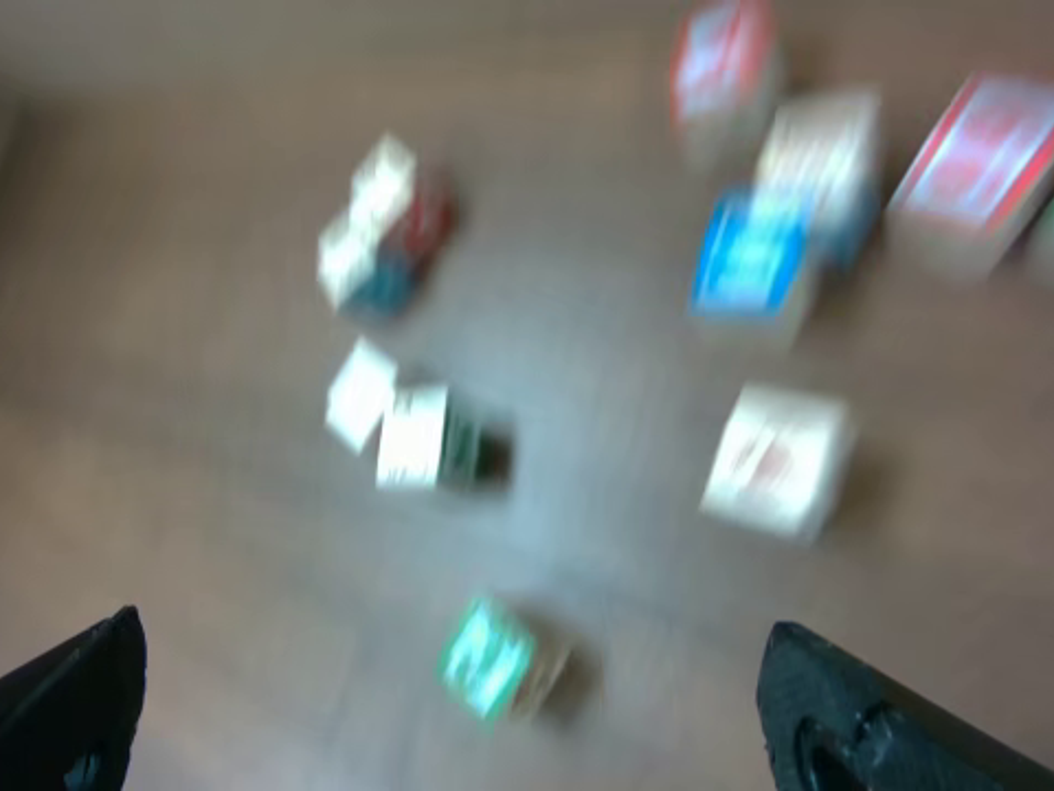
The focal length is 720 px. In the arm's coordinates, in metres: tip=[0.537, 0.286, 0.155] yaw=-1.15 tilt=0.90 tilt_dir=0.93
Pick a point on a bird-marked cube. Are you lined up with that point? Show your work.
Bird-marked cube: at (969, 196)
Going straight down, the gripper lands at: (722, 644)
Gap right in the image ~ 0.088 m
Gap up in the image ~ 0.124 m
Image right, in the arm's axes = (cos(yaw), sin(yaw)) = (cos(-1.15), sin(-1.15)) = (0.408, -0.913)
Image up, in the arm's axes = (-sin(yaw), cos(yaw)) = (0.913, 0.408)
Move = gap right * image right + gap up * image up = 0.088 * (0.408, -0.913) + 0.124 * (0.913, 0.408) = (0.149, -0.030) m
Goal = tip + move = (0.537, 0.286) + (0.149, -0.030) = (0.686, 0.256) m
Distance to move = sqrt(0.149**2 + (-0.030)**2) = 0.152 m
Lined up (within 0.02 m)? 0.152 >= 0.02, so no
